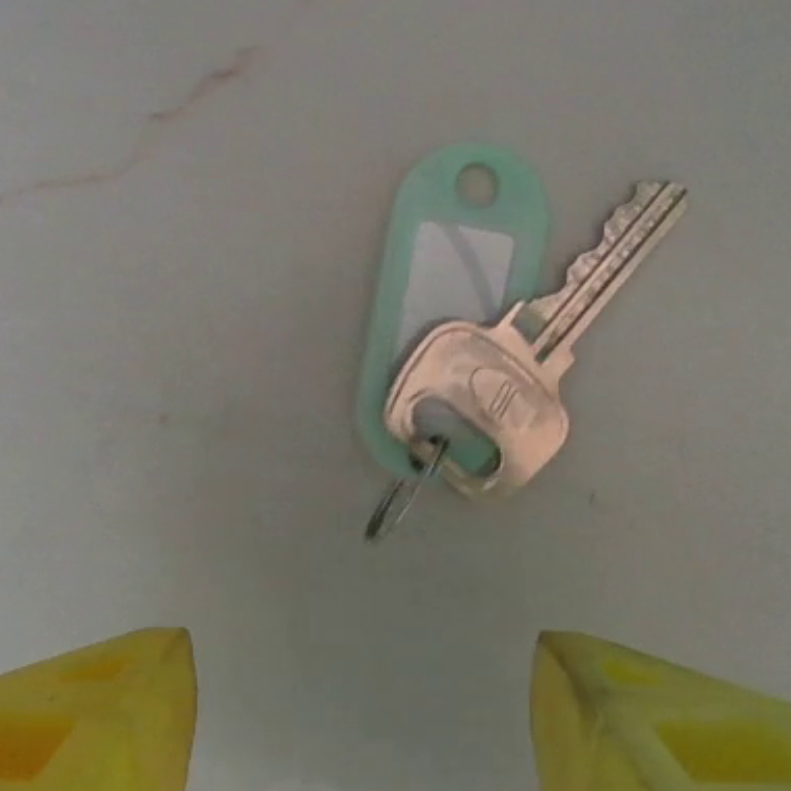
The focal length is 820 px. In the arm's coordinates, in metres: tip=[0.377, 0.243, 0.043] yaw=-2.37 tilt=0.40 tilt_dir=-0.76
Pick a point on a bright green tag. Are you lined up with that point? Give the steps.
Bright green tag: pixel (468, 233)
Spot straight below the gripper: (368, 588)
Gap right in the image ≈ 0.013 m
Gap up in the image ≈ 0.053 m
Image right, in the arm's axes = (cos(yaw), sin(yaw)) = (cos(-2.37), sin(-2.37)) = (-0.717, -0.697)
Image up, in the arm's axes = (-sin(yaw), cos(yaw)) = (0.697, -0.717)
Move = gap right × image right + gap up × image up = 0.013 × (-0.717, -0.697) + 0.053 × (0.697, -0.717) = (0.028, -0.047) m
New position = tip + move = (0.377, 0.243) + (0.028, -0.047) = (0.405, 0.196) m
Distance to move = √(0.028² + (-0.047)²) = 0.055 m
Lined up (within 0.02 m)? 0.055 ≥ 0.02, so no
